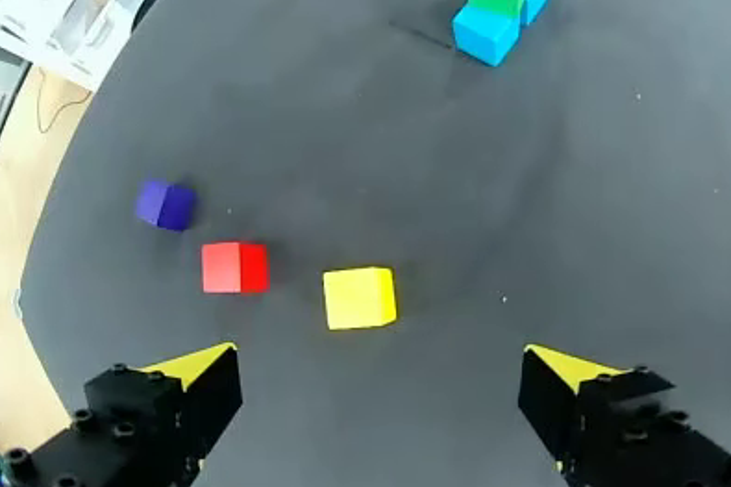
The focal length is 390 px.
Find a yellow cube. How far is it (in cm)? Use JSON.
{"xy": [359, 299], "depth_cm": 19.3}
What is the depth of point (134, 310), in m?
0.27
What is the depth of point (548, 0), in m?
0.22
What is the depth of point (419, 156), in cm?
22.9
